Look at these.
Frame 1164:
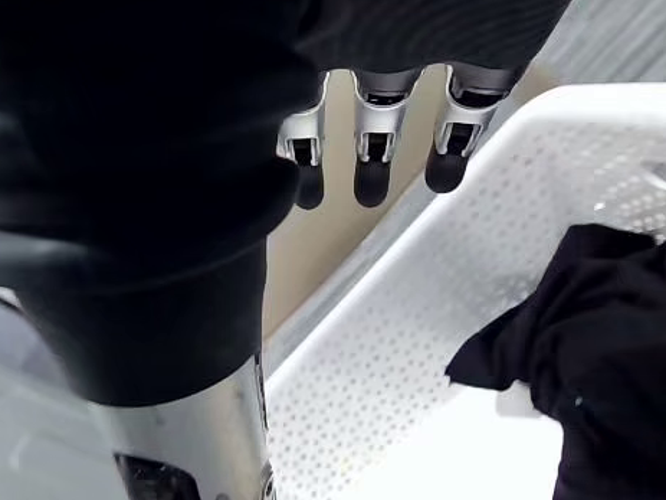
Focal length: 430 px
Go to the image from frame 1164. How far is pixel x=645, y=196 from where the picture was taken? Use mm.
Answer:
Approximately 242 mm
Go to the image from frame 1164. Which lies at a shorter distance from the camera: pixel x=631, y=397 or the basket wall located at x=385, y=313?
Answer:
Pixel x=631, y=397
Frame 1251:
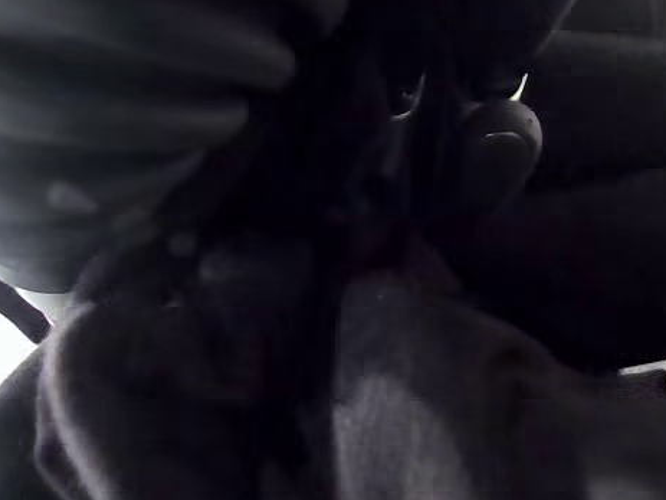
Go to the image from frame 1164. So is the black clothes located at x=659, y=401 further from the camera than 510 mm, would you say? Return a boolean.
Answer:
False
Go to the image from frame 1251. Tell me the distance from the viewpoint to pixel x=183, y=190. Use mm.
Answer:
Approximately 60 mm
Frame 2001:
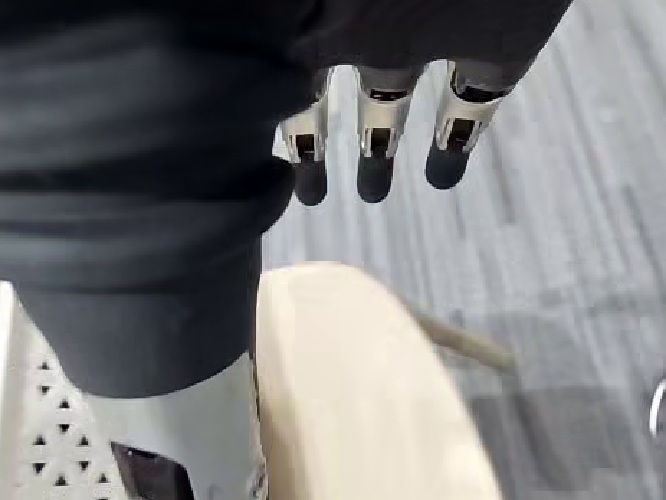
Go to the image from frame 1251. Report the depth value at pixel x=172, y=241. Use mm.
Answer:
Approximately 62 mm
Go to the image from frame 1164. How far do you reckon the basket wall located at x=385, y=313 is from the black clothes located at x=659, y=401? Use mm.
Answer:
Approximately 162 mm
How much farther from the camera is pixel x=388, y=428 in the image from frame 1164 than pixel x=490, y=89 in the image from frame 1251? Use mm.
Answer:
247 mm
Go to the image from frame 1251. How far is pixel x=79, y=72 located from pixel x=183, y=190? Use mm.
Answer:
Approximately 21 mm
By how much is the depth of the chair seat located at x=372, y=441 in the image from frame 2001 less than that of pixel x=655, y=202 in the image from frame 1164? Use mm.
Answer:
45 mm
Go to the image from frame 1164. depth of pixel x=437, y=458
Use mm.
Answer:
Approximately 294 mm
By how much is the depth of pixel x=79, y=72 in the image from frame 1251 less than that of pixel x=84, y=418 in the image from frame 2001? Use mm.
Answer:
131 mm
